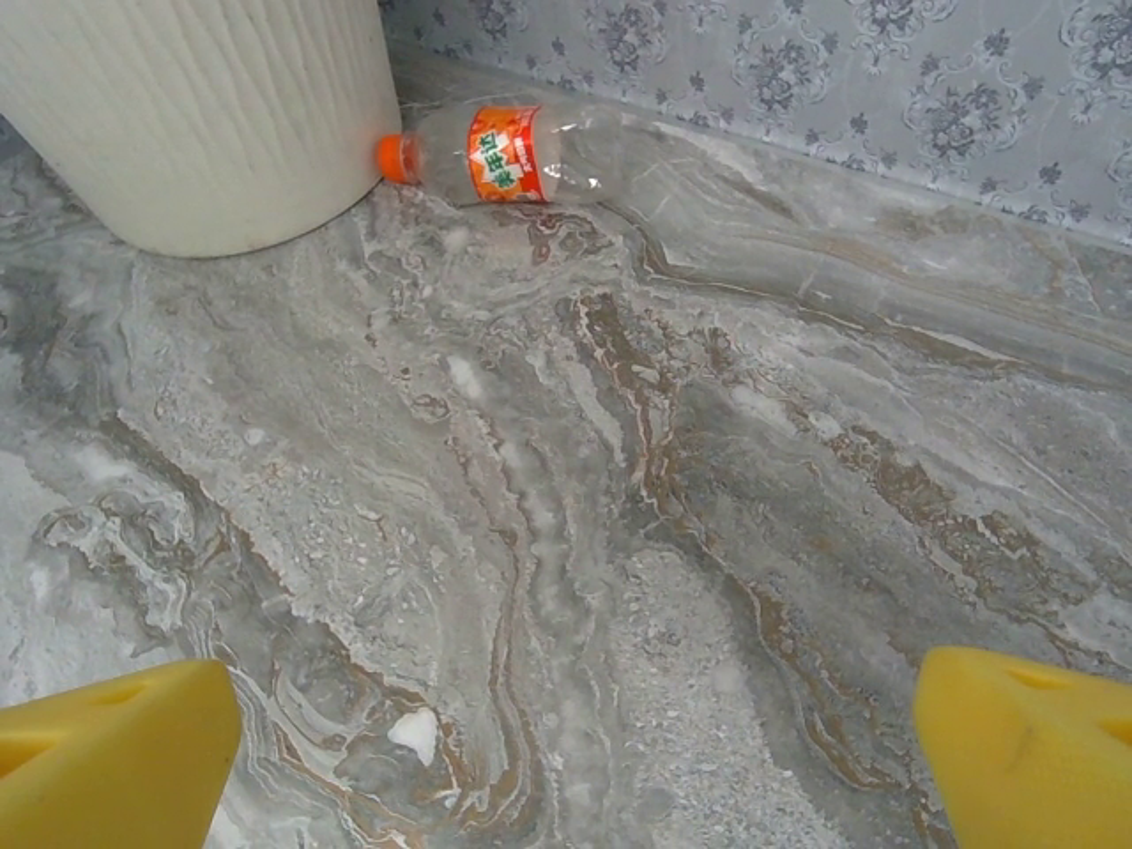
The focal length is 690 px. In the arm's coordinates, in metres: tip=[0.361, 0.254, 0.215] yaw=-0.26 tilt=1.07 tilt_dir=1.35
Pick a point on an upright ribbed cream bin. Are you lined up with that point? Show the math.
Upright ribbed cream bin: pixel (197, 108)
Spot straight below the gripper: (611, 837)
Offset right in the image ≈ -0.198 m
Offset up in the image ≈ 0.319 m
Image right, in the arm's axes = (cos(yaw), sin(yaw)) = (cos(-0.26), sin(-0.26)) = (0.966, -0.257)
Image up, in the arm's axes = (-sin(yaw), cos(yaw)) = (0.257, 0.966)
Move = offset right × image right + offset up × image up = -0.198 × (0.966, -0.257) + 0.319 × (0.257, 0.966) = (-0.109, 0.359) m
Target = tip + move = (0.361, 0.254) + (-0.109, 0.359) = (0.252, 0.613) m
Length of the move = √((-0.109)² + 0.359²) = 0.375 m
Lined up (within 0.02 m)? 0.375 ≥ 0.02, so no
